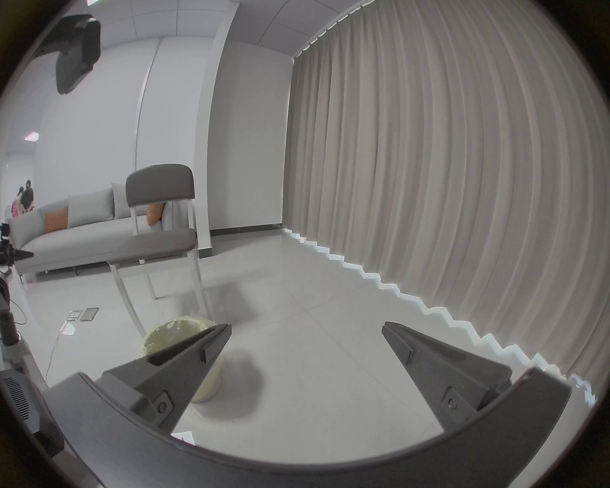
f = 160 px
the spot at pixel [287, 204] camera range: 241.6 centimeters.
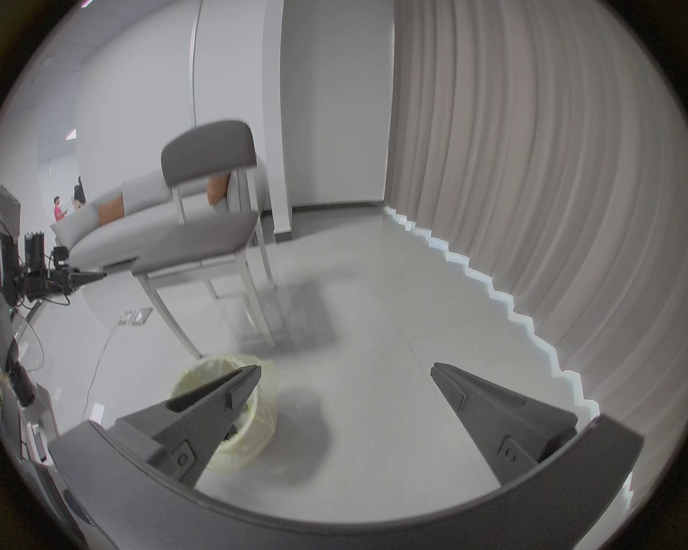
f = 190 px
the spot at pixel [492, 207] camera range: 83.8 centimeters.
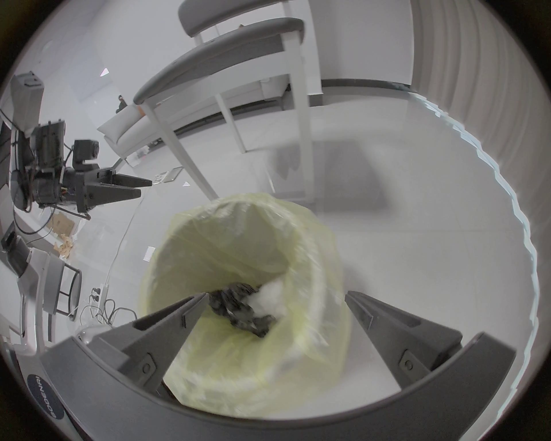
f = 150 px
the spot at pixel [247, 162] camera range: 67.6 centimeters.
